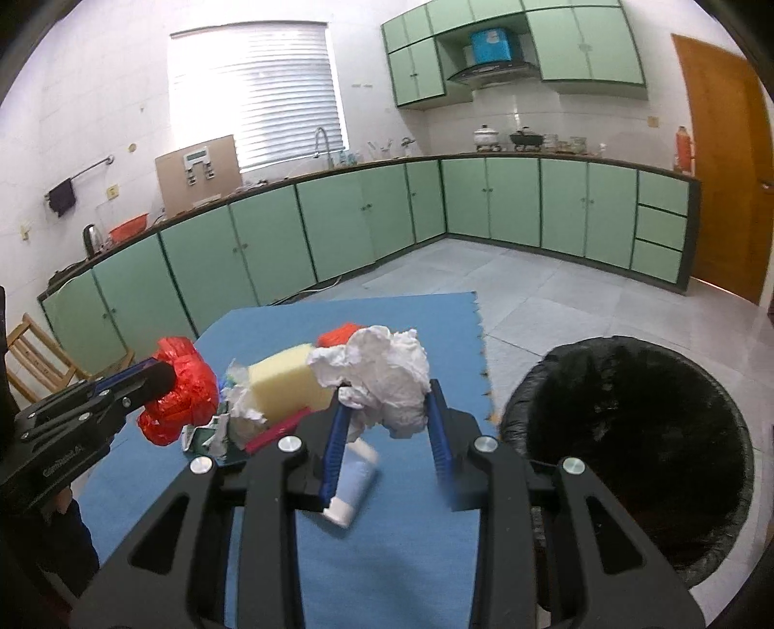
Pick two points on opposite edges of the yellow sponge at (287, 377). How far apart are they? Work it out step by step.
True span ≈ 6.3 cm
Endpoints: (278, 352), (299, 410)
Apparent span = √((299 - 278)² + (410 - 352)²) = 62 px
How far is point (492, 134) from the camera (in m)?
2.009
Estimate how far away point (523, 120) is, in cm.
194.1
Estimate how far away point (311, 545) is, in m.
0.190
